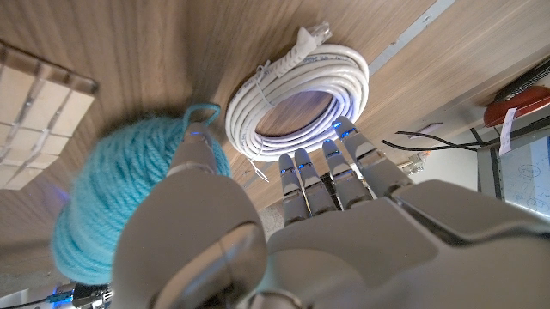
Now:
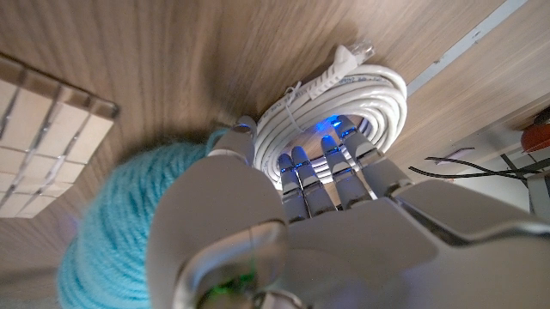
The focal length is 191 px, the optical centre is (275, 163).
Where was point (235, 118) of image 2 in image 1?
[210, 93]
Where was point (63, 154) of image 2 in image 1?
[47, 127]
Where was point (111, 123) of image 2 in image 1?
[92, 98]
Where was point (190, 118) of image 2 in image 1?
[167, 94]
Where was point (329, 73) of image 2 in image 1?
[292, 53]
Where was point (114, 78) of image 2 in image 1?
[91, 56]
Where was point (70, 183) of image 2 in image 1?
[55, 155]
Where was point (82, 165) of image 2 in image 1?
[67, 138]
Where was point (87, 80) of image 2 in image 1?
[64, 58]
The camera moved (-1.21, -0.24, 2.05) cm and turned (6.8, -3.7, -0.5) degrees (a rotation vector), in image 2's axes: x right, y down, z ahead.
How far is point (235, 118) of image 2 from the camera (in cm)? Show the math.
Same point in image 1: (210, 93)
Lens distortion: small, but non-square pixels can throw off triangulation
Estimated depth ≈ 14.5 cm
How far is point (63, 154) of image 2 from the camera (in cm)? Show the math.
Same point in image 1: (47, 127)
Lens distortion: small
With the camera's turn undone = (47, 127) rotated by (-6.8, 3.7, 0.5) degrees = (78, 150)
Shift in x = 78 - 63 = 15 px
Pixels from centre = 78 - 275 = -197 px
Depth = (focal length · move right - pixels from centre · move ahead) / shift = (191 · (-1.21) - (-197) · 2.05) / 15 = (-231.11 - (-403.85)) / 15 = 172.74 / 15 = 11.5 cm
